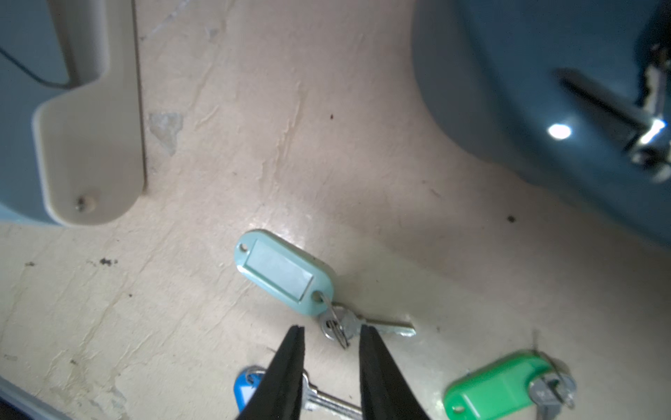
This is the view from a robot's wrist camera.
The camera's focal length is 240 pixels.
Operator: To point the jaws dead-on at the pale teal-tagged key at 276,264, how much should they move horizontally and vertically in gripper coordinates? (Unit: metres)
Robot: 0.025 left, 0.020 up
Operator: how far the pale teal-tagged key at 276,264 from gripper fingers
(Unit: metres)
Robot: 0.038
